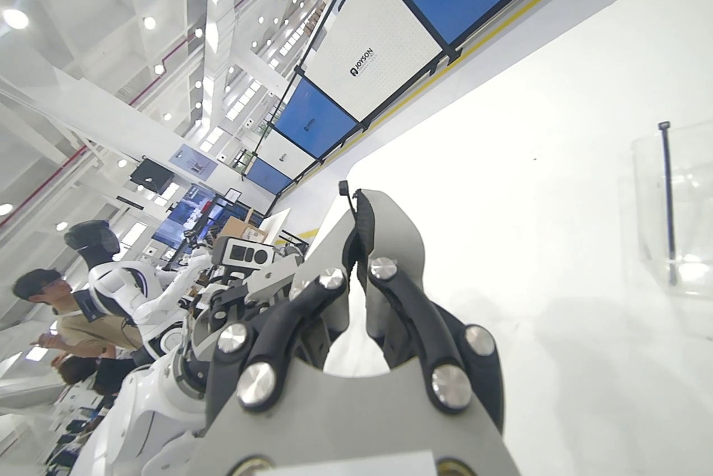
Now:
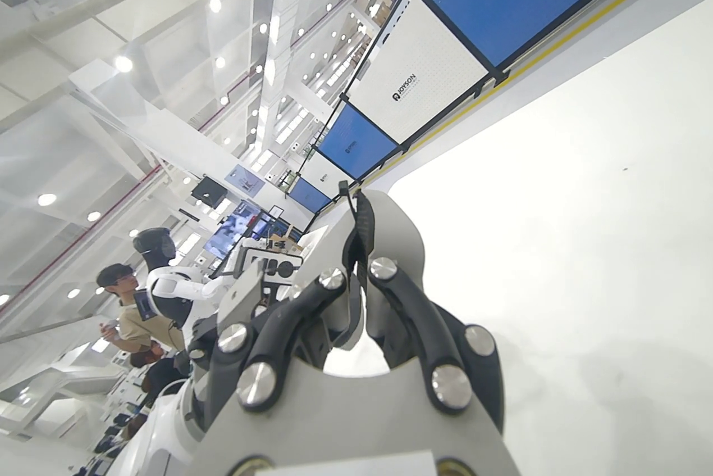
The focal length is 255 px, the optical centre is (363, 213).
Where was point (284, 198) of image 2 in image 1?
[241, 179]
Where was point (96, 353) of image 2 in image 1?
[32, 362]
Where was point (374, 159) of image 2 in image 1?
[334, 137]
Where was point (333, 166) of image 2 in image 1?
[292, 145]
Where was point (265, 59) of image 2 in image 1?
[205, 21]
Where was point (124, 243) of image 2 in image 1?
[51, 238]
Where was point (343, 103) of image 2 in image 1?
[298, 76]
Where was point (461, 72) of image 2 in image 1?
[417, 49]
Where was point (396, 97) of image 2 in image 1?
[353, 72]
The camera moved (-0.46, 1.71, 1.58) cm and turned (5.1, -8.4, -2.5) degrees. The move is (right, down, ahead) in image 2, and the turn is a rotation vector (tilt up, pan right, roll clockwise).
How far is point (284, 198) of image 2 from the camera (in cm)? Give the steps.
Match in image 1: (241, 179)
Lens distortion: small
With the camera's turn undone = (241, 179) rotated by (-5.1, 8.4, 2.5) degrees = (286, 199)
Parallax in x = 286 - 284 = 2 px, too small to triangulate
Depth by eye ≈ 546.8 cm
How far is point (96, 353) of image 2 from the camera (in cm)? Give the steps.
Match in image 1: (32, 362)
Lens distortion: too large to triangulate
Depth by eye ≈ 446.4 cm
